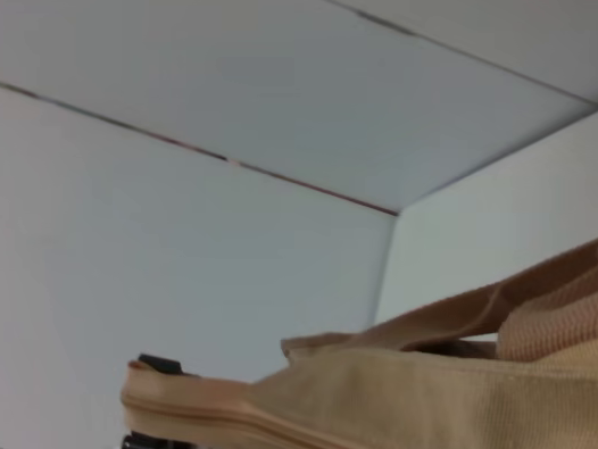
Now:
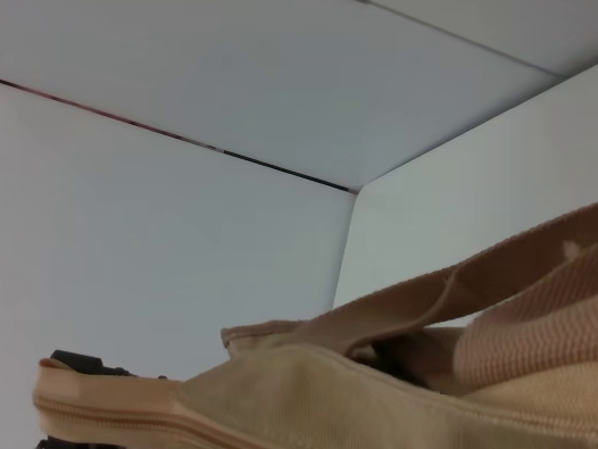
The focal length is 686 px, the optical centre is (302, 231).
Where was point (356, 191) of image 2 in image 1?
[396, 213]
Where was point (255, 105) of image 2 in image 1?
[302, 129]
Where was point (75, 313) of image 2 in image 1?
[128, 325]
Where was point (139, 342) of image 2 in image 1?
[187, 355]
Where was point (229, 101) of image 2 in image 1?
[277, 126]
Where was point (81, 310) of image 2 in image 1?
[133, 323]
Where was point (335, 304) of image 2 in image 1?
[380, 319]
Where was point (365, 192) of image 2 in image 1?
[406, 214]
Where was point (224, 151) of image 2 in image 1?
[272, 174]
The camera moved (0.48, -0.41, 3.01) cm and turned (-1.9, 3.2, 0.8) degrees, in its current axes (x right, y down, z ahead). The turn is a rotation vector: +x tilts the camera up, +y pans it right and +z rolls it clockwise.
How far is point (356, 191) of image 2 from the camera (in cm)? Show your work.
Same point in image 1: (396, 213)
Lens distortion: small
Without the rotation = (396, 213) rotated by (1.9, -3.2, -0.8) degrees = (357, 189)
Shift in y = 189 − 191 = -2 px, too small to triangulate
Estimated depth ≈ 90.6 cm
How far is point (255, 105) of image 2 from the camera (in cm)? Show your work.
Same point in image 1: (302, 129)
Lens distortion: small
Without the rotation = (302, 129) rotated by (1.9, -3.2, -0.8) degrees = (262, 106)
Shift in x = 262 − 255 = 7 px, too small to triangulate
Estimated depth ≈ 72.0 cm
